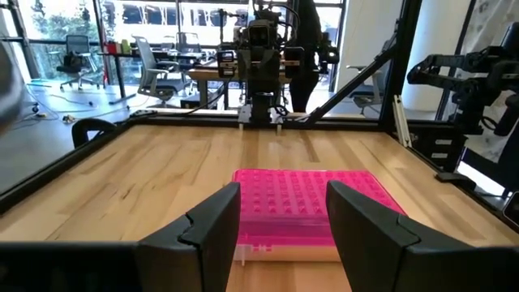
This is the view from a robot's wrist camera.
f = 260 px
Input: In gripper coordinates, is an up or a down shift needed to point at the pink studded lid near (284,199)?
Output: It's down.
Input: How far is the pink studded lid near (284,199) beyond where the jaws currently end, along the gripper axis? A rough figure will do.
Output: About 0.17 m along the axis.
